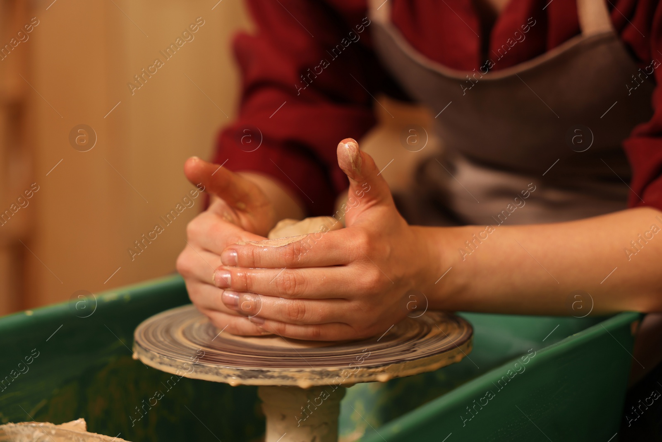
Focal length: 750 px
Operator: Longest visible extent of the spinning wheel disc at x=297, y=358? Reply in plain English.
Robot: The span of the spinning wheel disc at x=297, y=358 along its longest direction is 29.0 centimetres.
